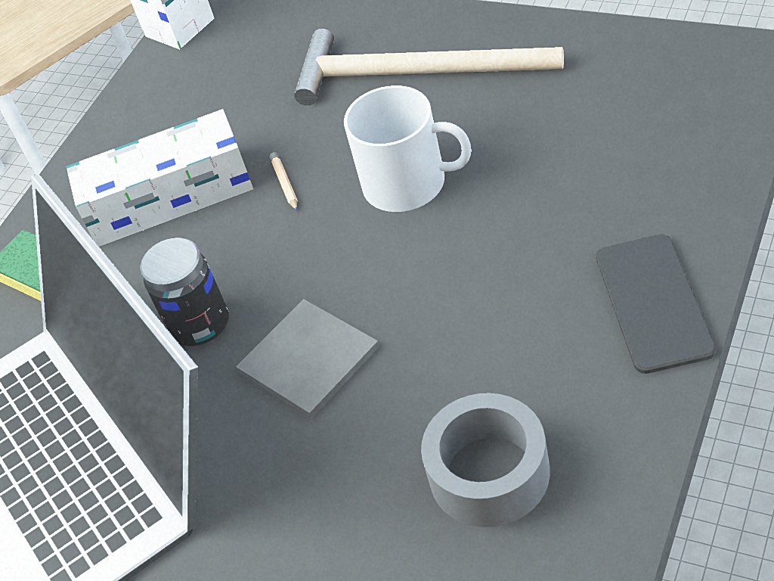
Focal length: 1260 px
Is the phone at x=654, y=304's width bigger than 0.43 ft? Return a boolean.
False
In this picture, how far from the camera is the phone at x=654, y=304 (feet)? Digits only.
4.0
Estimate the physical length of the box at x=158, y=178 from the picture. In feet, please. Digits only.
0.6
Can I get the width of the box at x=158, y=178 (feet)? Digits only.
0.3
